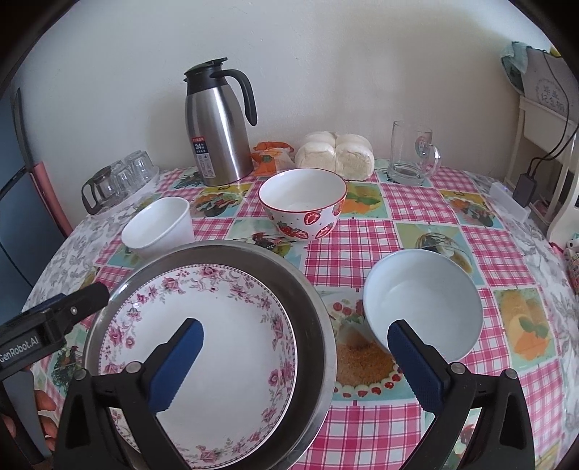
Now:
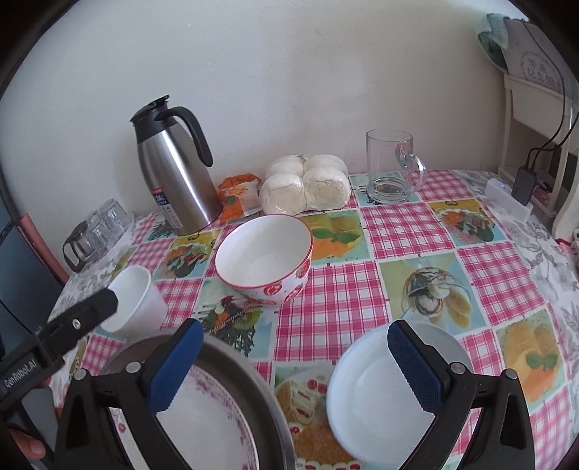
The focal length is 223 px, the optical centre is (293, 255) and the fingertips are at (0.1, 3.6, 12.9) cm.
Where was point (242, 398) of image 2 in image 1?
[283, 296]
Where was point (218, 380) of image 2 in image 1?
[260, 280]
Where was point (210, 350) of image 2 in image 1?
[251, 255]
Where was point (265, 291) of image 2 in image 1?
[305, 218]
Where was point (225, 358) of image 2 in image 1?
[267, 261]
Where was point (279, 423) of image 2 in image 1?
[320, 314]
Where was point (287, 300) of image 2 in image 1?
[317, 237]
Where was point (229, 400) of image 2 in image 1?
[270, 296]
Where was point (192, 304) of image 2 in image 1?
[222, 238]
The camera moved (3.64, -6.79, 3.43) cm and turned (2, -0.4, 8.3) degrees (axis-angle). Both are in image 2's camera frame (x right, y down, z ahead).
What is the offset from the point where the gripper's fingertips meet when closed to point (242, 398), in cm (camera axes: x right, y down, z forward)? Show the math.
In image 1: (283, 296)
Lens distortion: too large to triangulate
Estimated depth ≈ 13.9 cm
Right of the camera ≈ -3.9 cm
Down from the camera ≈ 10.8 cm
Offset = (right, down, depth) - fingertips = (-3.9, 10.8, 13.9) - (0.1, 3.6, 12.9) = (-4.0, 7.2, 1.0) cm
If I closed now, would that point be between the fingertips? no
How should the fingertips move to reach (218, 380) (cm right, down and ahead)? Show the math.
In image 1: (260, 280)
Lens distortion: too large to triangulate
Estimated depth ≈ 15.1 cm
Right of the camera ≈ -6.0 cm
Down from the camera ≈ 10.1 cm
Offset = (right, down, depth) - fingertips = (-6.0, 10.1, 15.1) - (0.1, 3.6, 12.9) = (-6.1, 6.5, 2.2) cm
If I closed now, would that point be between the fingertips? no
